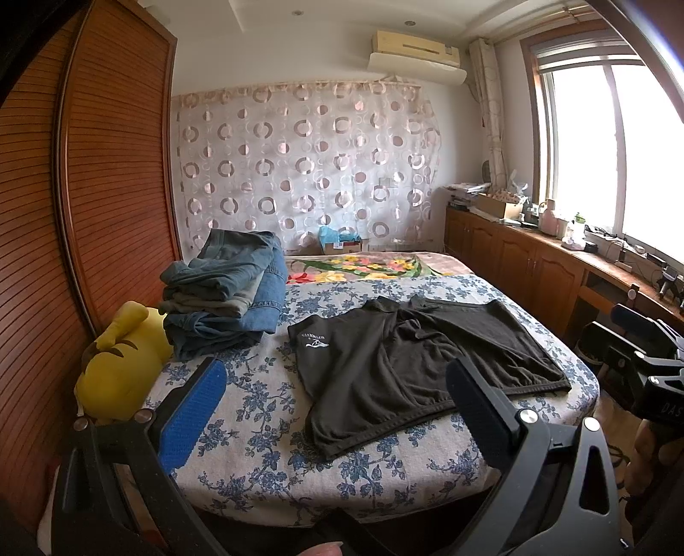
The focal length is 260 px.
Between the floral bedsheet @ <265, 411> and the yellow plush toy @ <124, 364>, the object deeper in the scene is the yellow plush toy.
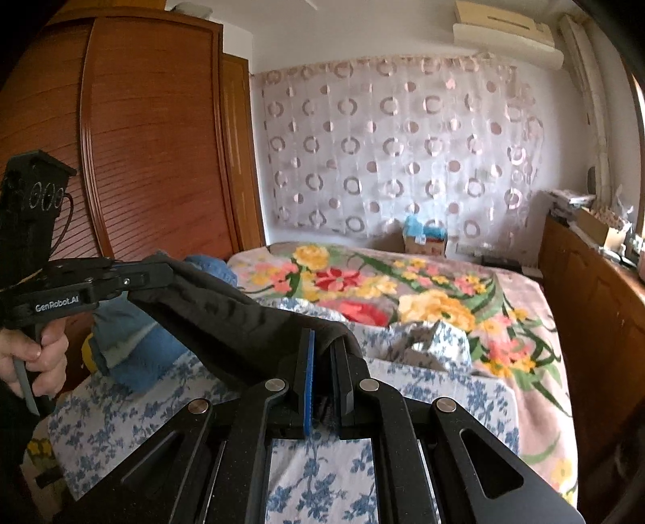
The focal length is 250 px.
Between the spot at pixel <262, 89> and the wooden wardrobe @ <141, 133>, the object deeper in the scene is the spot at pixel <262, 89>.
